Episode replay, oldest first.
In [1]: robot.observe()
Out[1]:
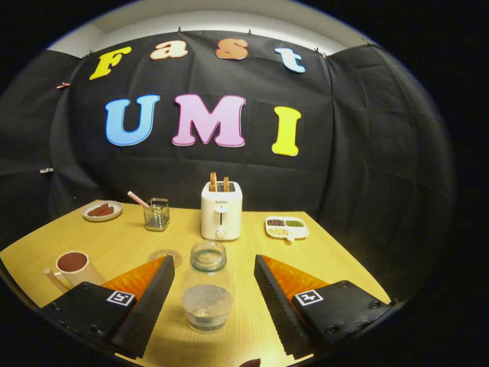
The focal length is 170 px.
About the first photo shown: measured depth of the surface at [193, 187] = 771 mm
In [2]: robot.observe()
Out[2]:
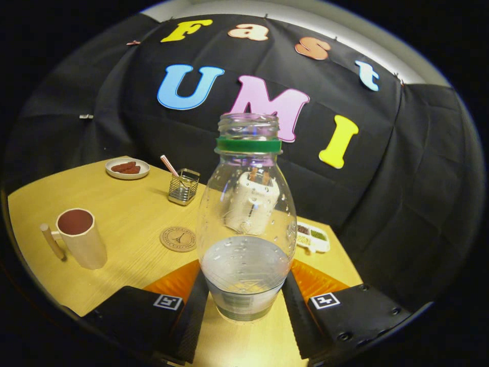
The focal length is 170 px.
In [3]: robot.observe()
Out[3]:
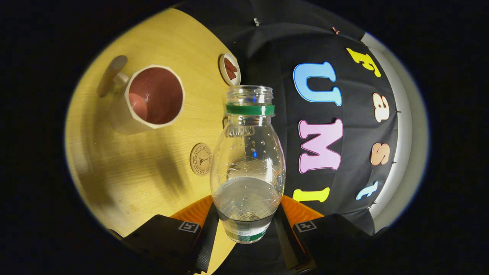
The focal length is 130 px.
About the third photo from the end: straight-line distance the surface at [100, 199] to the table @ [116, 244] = 597 mm
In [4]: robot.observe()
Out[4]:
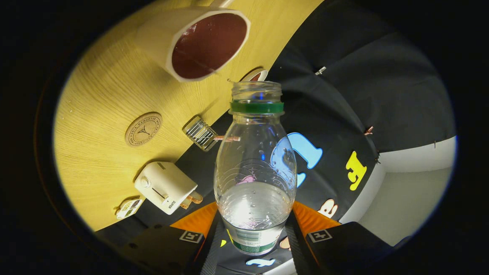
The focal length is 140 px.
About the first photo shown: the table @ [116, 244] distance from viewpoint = 356 mm
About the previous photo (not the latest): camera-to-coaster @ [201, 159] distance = 311 mm
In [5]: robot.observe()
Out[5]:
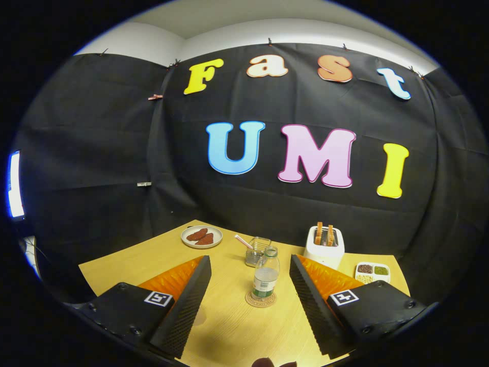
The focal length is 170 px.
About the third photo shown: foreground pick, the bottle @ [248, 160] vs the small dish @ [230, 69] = the bottle
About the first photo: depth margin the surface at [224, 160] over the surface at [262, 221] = 153 mm
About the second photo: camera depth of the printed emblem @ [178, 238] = 339 mm
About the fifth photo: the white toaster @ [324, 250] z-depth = 385 mm
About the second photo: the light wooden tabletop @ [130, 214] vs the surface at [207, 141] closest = the light wooden tabletop @ [130, 214]
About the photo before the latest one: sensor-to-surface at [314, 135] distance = 818 mm
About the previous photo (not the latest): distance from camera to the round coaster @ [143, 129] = 224 mm
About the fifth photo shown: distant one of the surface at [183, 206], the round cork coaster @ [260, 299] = the surface at [183, 206]
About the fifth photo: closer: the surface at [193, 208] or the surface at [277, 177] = the surface at [277, 177]
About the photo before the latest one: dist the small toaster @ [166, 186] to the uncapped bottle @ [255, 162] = 332 mm
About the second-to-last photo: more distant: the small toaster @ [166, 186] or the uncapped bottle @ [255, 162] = the small toaster
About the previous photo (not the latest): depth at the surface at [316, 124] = 838 mm
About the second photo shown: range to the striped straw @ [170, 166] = 466 mm
